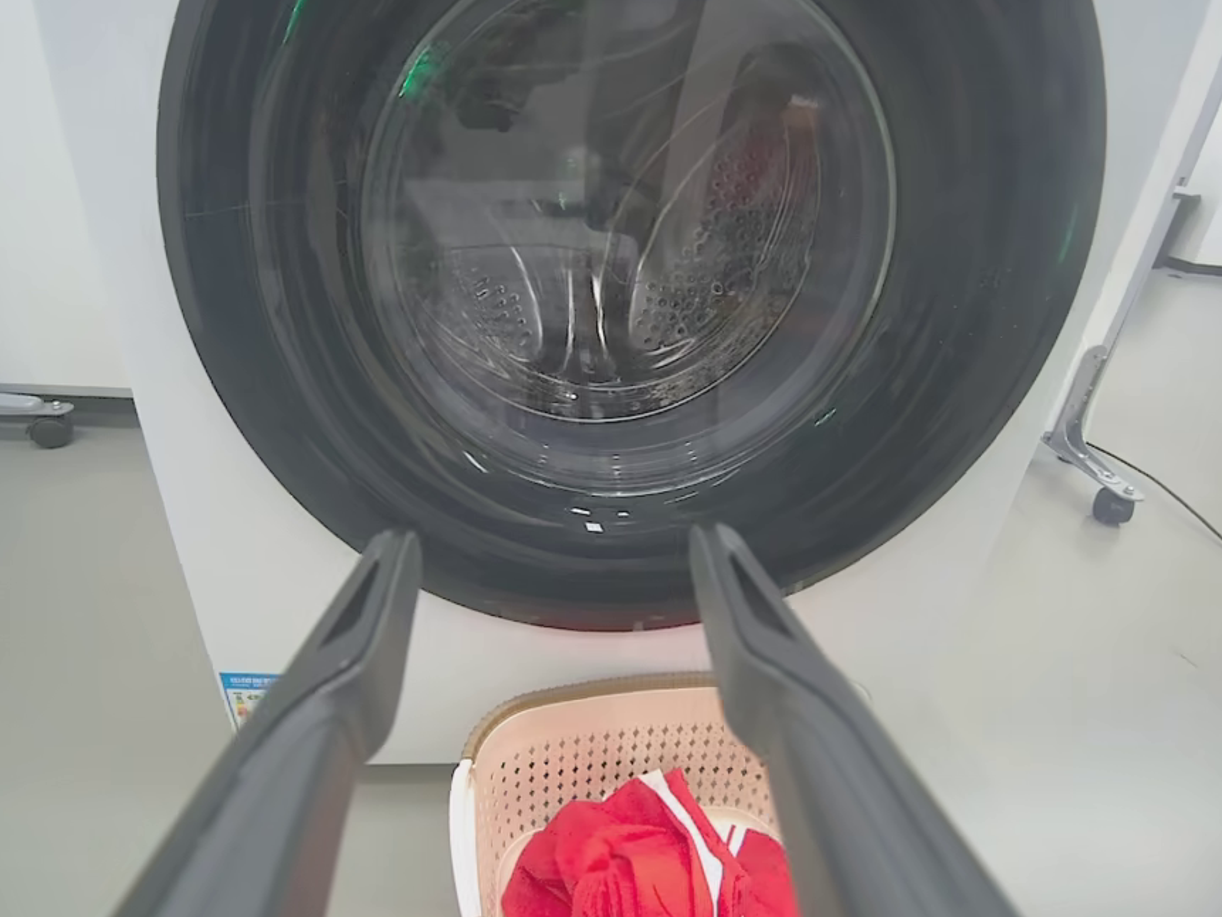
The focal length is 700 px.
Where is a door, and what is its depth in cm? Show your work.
Pixel: (273, 281)
Edge pixels: (175, 279), (1077, 279)
Size in the image = 1077 - 175 = 902 px
Physical size ≈ 44.8 cm
Distance from the camera = focal length × physical size / size in the image = 700 × 44.8 / 902 = 34.8 cm
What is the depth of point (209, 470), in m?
0.419
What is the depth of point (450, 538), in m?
0.413
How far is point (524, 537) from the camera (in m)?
0.417
